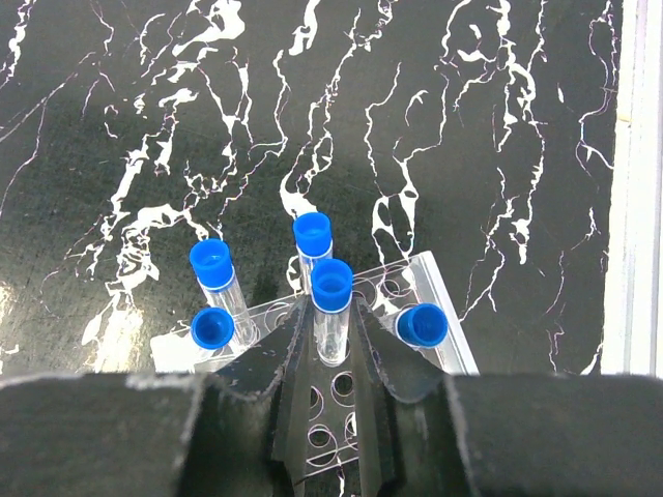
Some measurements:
**Relative to the camera, is point [501, 391] nearer than point [236, 97]?**
yep

**Point [55, 79] to point [98, 132], how far? Tell me briefly.**
Roughly 4.8 centimeters.

**How much distance separates the camera from point [55, 79]? Tell me briefly.**
24.8 centimeters, roughly.

